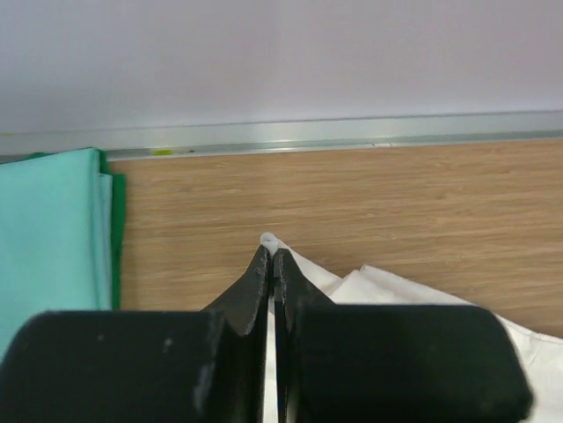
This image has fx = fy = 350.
Along the camera's viewing axis, pixel (360, 189) is 31.3 centimetres out.
Pixel (307, 121) sits 32.9 centimetres from the camera.
The camera sees pixel (132, 221) at a depth of 29.8 centimetres.
